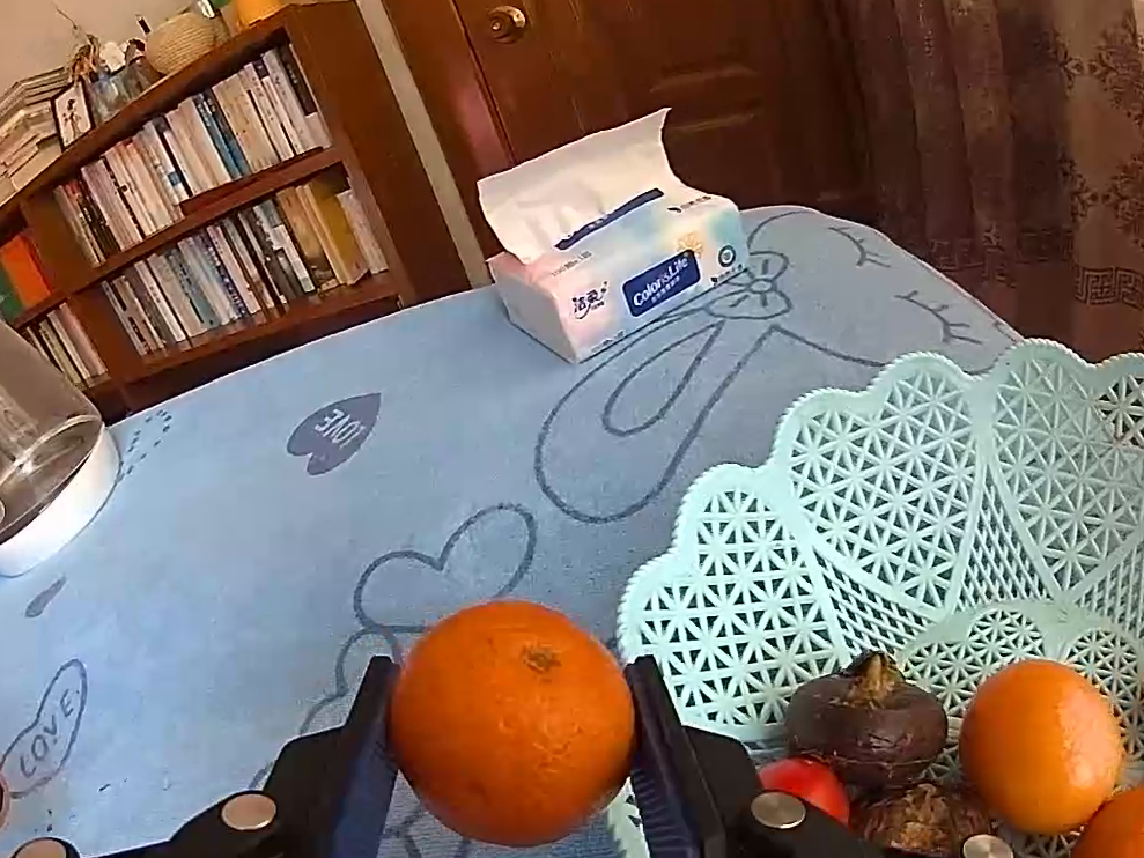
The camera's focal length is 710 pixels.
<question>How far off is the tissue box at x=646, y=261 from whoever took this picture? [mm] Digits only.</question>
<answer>356</answer>
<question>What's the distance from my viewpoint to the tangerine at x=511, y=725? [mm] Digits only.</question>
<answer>95</answer>
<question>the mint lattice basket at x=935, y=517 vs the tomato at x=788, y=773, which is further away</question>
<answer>mint lattice basket</answer>
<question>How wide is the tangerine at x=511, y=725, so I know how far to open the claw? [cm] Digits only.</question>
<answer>3.5</answer>
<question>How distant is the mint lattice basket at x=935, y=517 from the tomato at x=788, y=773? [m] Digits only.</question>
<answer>0.106</answer>
